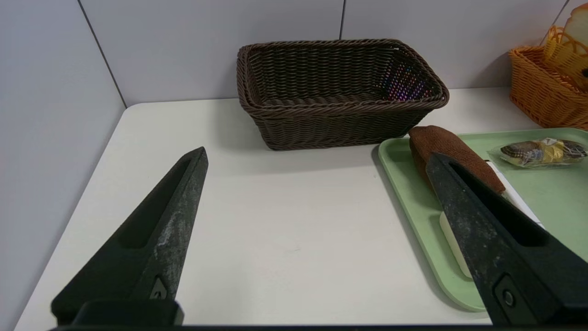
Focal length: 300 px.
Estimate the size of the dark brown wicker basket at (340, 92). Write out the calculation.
True span ≈ 29.5 cm
Edges: (239, 97), (445, 87)
Apparent span = √((445 - 239)² + (97 - 87)²) = 206 px
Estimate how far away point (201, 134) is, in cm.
50.1
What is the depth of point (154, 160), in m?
0.454
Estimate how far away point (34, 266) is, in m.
0.320
